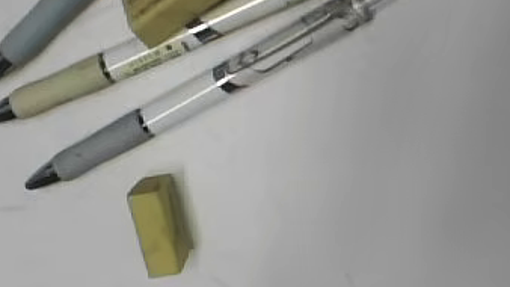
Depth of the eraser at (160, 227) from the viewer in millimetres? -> 256 mm
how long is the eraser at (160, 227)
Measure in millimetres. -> 36 mm
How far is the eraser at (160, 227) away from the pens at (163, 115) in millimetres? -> 39 mm
